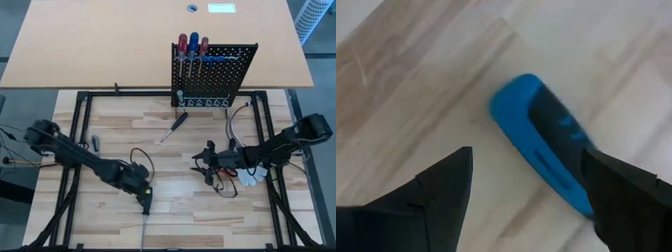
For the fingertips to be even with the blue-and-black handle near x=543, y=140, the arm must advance 0.4 inches.
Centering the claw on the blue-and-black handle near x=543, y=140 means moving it 0.3 inches right and 0.1 inches up.
